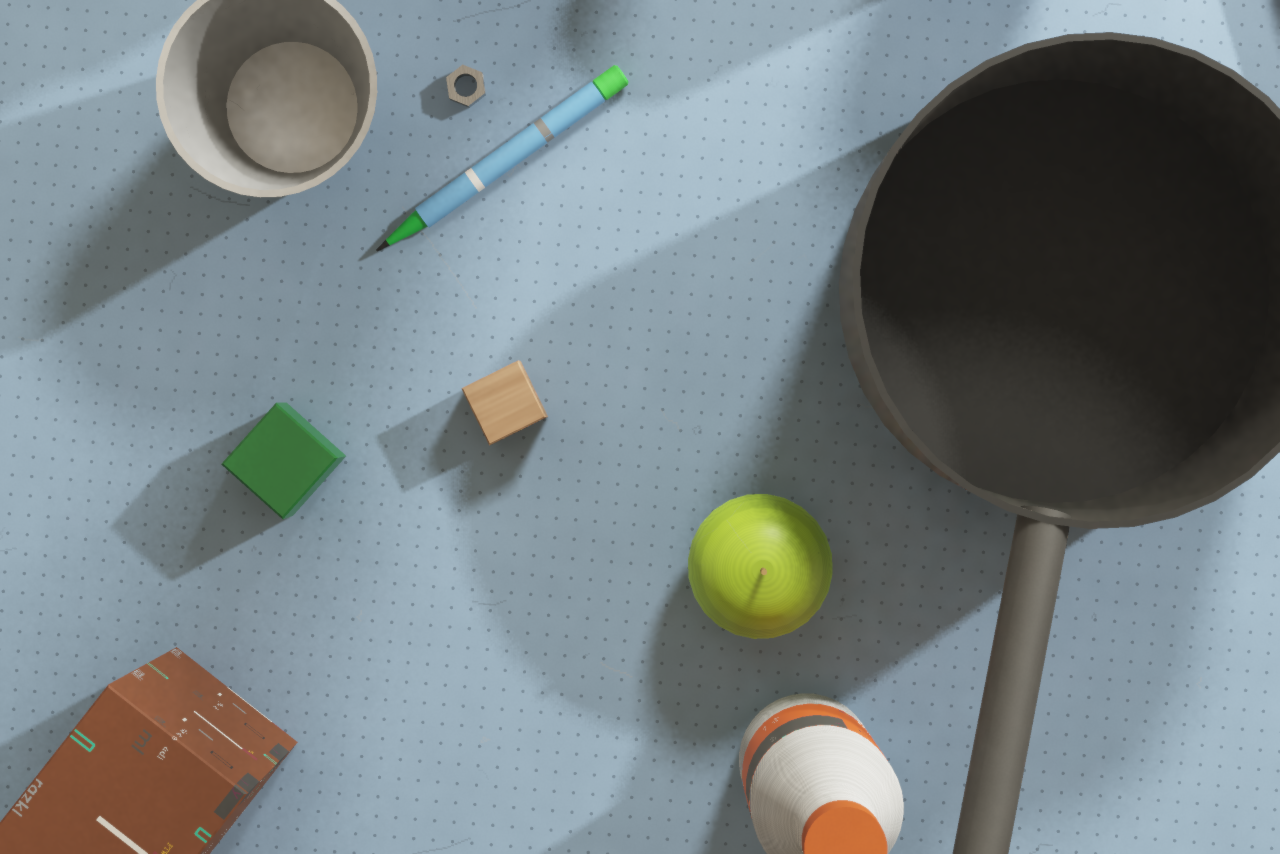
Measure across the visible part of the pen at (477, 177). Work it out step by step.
Actual span ≈ 13.4 cm
Opposite edges: (376, 250), (622, 73)
Apparent span = √((622 - 376)² + (250 - 73)²) = 303 px
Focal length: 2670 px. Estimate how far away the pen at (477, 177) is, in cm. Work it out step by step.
Distance = focal length · actual span / apparent span = 2670 · 13.4 / 303 = 118.1 cm
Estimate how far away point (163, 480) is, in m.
1.19
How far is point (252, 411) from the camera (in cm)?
119.1
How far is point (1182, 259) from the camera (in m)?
1.19
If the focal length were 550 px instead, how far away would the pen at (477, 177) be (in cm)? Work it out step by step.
Distance = focal length · actual span / apparent span = 550 · 13.4 / 303 = 24.3 cm
